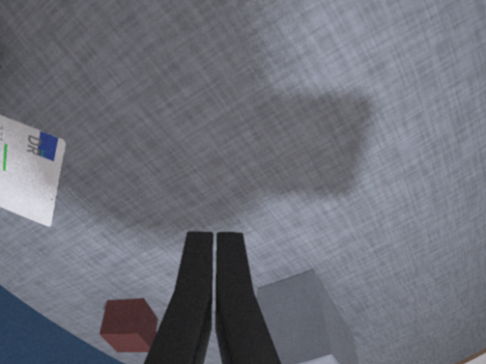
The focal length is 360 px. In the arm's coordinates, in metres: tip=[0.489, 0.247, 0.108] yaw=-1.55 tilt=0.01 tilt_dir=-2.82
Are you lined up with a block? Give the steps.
Block: at (311, 340)
Going straight down, the gripper lands at: (216, 113)
Error right in the picture ~ 0.070 m
Error up in the picture ~ -0.145 m
Picture right, in the arm's axes = (cos(yaw), sin(yaw)) = (cos(-1.55), sin(-1.55)) = (0.021, -1.000)
Picture up, in the arm's axes = (-sin(yaw), cos(yaw)) = (1.000, 0.021)
Move = error right * picture right + error up * picture up = 0.070 * (0.021, -1.000) + (-0.145) * (1.000, 0.021) = (-0.144, -0.073) m
New position = tip + move = (0.489, 0.247) + (-0.144, -0.073) = (0.345, 0.174) m
Distance to move = sqrt((-0.144)**2 + (-0.073)**2) = 0.161 m
Lined up (within 0.02 m)? 0.161 >= 0.02, so no
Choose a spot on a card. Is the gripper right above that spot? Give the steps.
Card: at (24, 169)
Going straight down, the gripper lands at: (216, 113)
Error right in the picture ~ -0.132 m
Error up in the picture ~ -0.043 m
Picture right, in the arm's axes = (cos(yaw), sin(yaw)) = (cos(-1.55), sin(-1.55)) = (0.021, -1.000)
Picture up, in the arm's axes = (-sin(yaw), cos(yaw)) = (1.000, 0.021)
Move = error right * picture right + error up * picture up = -0.132 * (0.021, -1.000) + (-0.043) * (1.000, 0.021) = (-0.046, 0.131) m
New position = tip + move = (0.489, 0.247) + (-0.046, 0.131) = (0.443, 0.378) m
Distance to move = sqrt((-0.046)**2 + 0.131**2) = 0.139 m
Lined up (within 0.02 m)? 0.139 >= 0.02, so no
